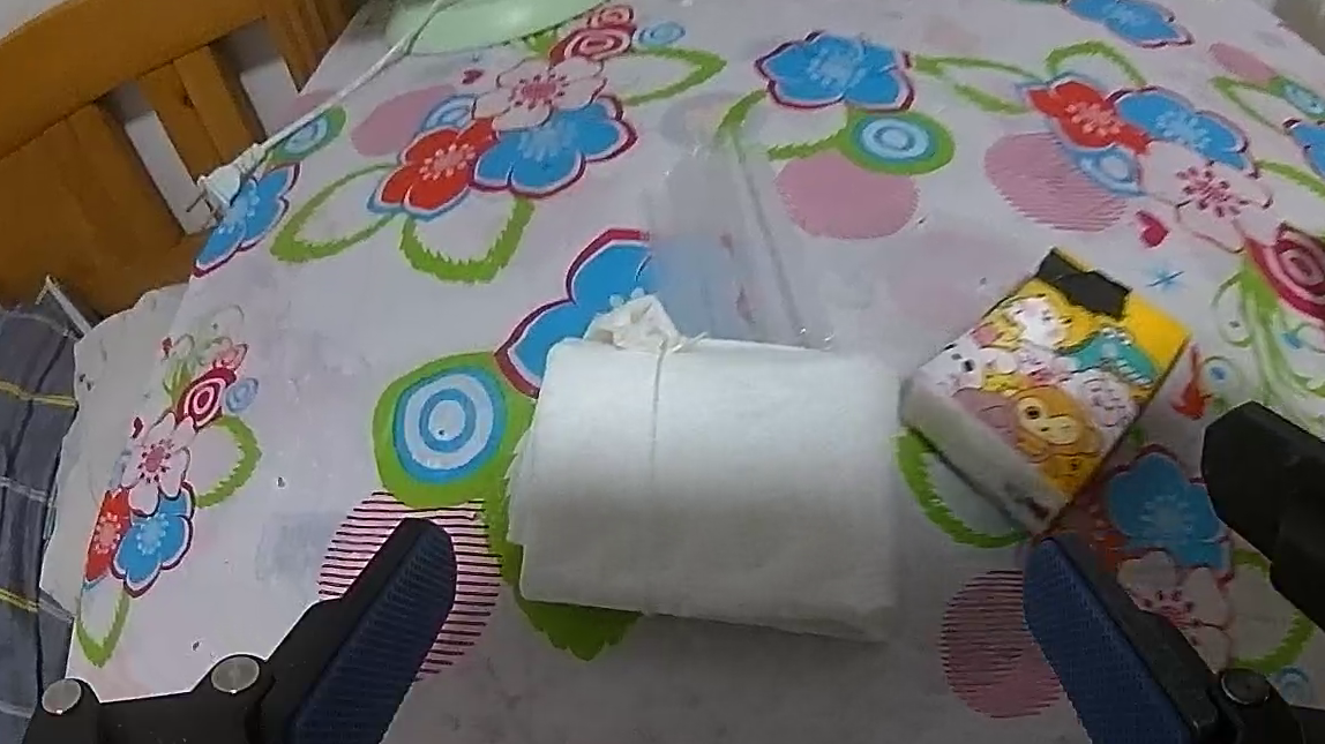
Input: For my lab report, what is the width of the roll @ 711,480, in millimetres?
Output: Roughly 90mm.
Input: Let me know the depth of the roll @ 711,480. Answer in millimetres.
Output: Approximately 158mm.
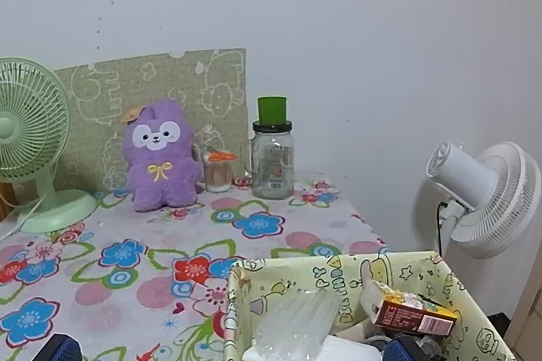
Input: For my lab report, what is the width of the purple plush, in millimetres?
Output: Roughly 126mm.
Input: Let me know the depth of the purple plush. Answer in millimetres.
Output: Approximately 652mm.
